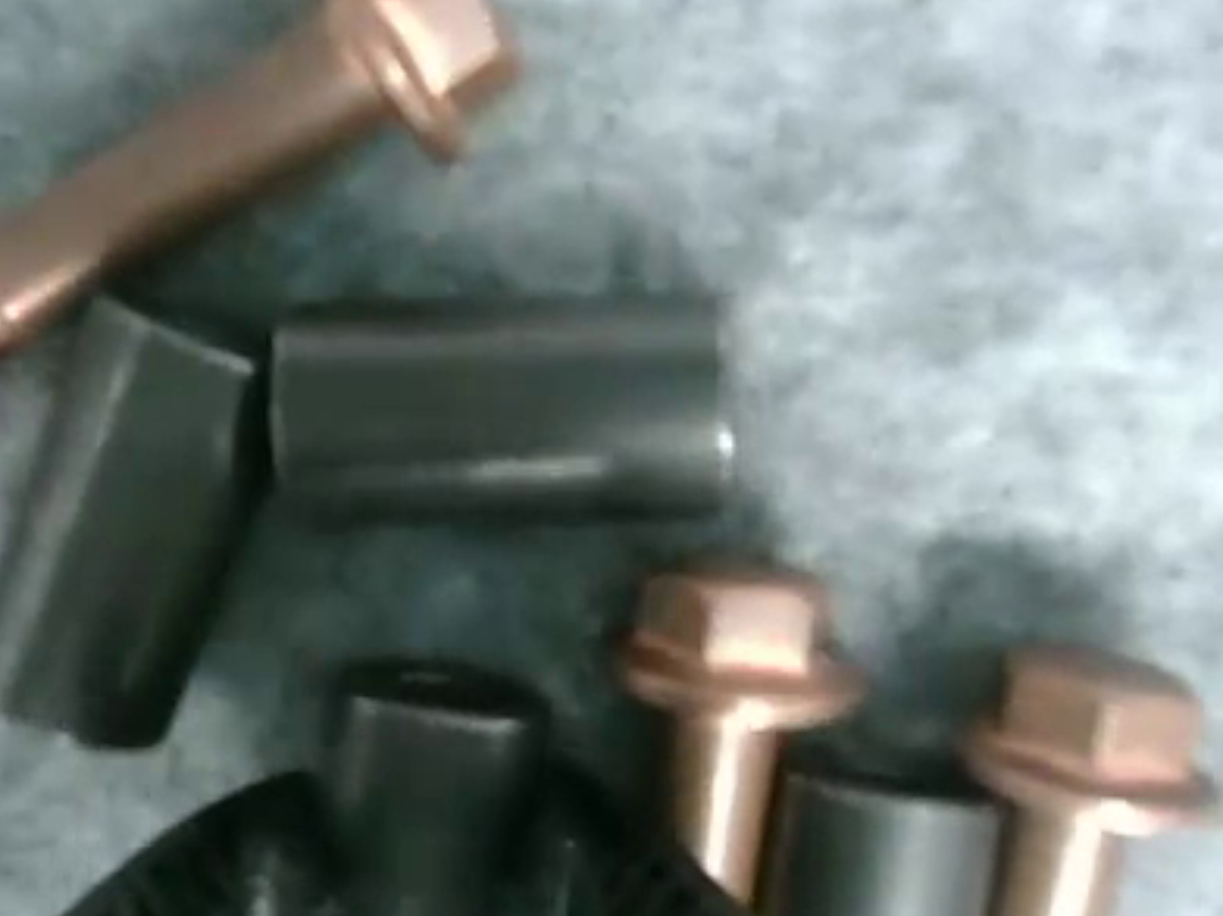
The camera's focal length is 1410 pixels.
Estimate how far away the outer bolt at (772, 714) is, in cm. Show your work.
True size ≈ 1.5 cm
Opposite edges: (675, 748), (861, 684)
Apparent size = √((861 − 675)² + (748 − 684)²) = 197 px
Distance from the camera = focal length × true size / apparent size = 1410 × 1.5 / 197 = 10.7 cm
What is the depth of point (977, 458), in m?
0.11
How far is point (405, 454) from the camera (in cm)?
10.3
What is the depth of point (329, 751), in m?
0.11
